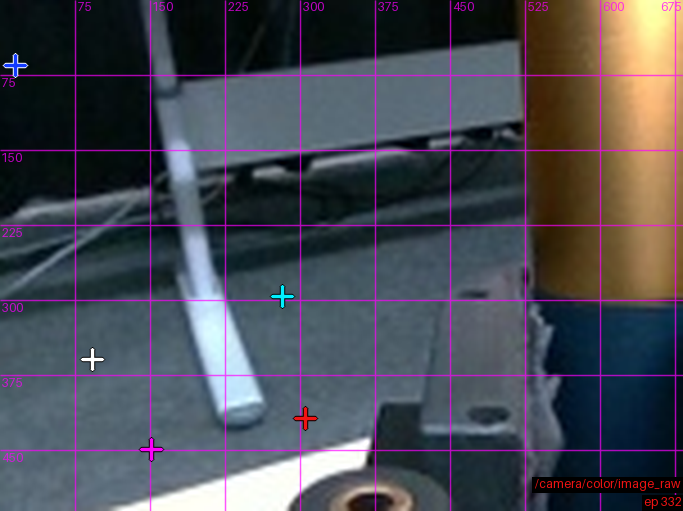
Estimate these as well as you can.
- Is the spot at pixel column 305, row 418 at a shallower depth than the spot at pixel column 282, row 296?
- Yes.
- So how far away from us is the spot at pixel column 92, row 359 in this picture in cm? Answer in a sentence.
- The depth of the spot at pixel column 92, row 359 is 168 cm.
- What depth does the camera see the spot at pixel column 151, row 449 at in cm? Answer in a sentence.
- The range from the camera to the spot at pixel column 151, row 449 is 145 cm.
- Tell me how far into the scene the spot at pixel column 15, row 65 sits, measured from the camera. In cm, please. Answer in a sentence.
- From the viewpoint of this photo, the spot at pixel column 15, row 65 is 203 cm away.
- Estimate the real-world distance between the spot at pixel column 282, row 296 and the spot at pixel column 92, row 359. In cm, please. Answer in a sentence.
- Between the spot at pixel column 282, row 296 and the spot at pixel column 92, row 359, the distance is 33 cm.
